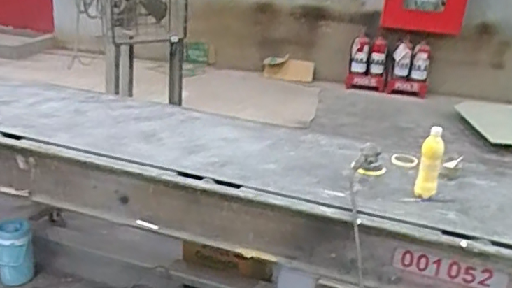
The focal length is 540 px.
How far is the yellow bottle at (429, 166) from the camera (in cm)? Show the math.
Endpoints: (437, 125), (423, 199)
Actual span ≈ 21.9 cm
Span in pixels = √((437 − 423)² + (199 − 125)²) = 75 px
Distance = focal length × actual span ÷ span in pixels = 540 × 21.9 ÷ 75 = 157.7 cm
